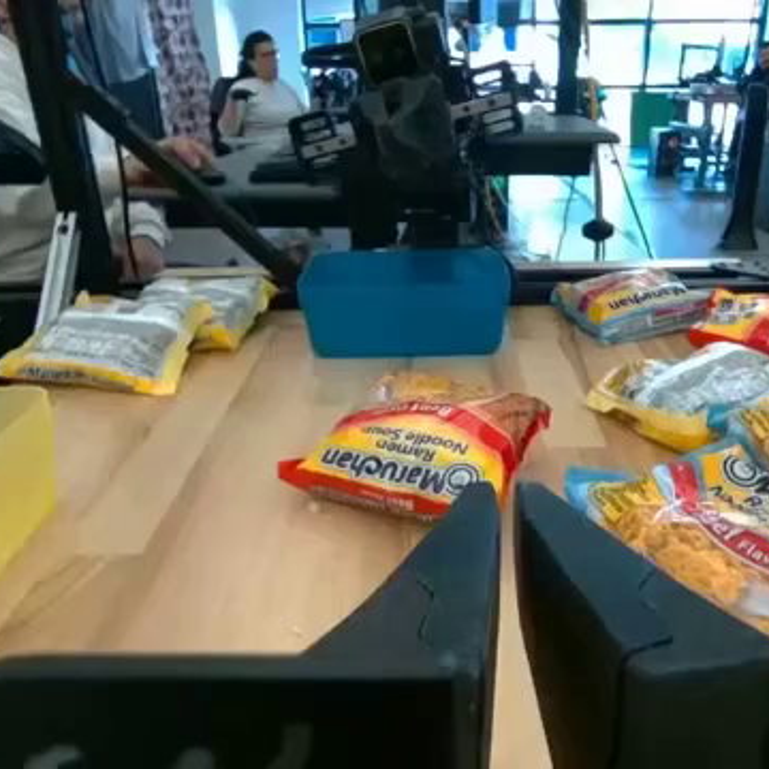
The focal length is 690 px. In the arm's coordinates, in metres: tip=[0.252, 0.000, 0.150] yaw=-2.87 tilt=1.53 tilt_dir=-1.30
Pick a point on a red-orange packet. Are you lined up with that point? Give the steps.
Red-orange packet: pixel (406, 462)
Spot straight below the gripper: below the image
Gap right in the image ≈ -0.034 m
Gap up in the image ≈ 0.237 m
Image right, in the arm's axes = (cos(yaw), sin(yaw)) = (cos(-2.87), sin(-2.87)) = (-0.963, -0.268)
Image up, in the arm's axes = (-sin(yaw), cos(yaw)) = (0.268, -0.963)
Move = gap right × image right + gap up × image up = -0.034 × (-0.963, -0.268) + 0.237 × (0.268, -0.963) = (0.096, -0.219) m
Target = tip + move = (0.252, 0.000) + (0.096, -0.219) = (0.348, -0.219) m
Distance to move = √(0.096² + (-0.219)²) = 0.239 m
Lined up (within 0.02 m)? 0.239 ≥ 0.02, so no
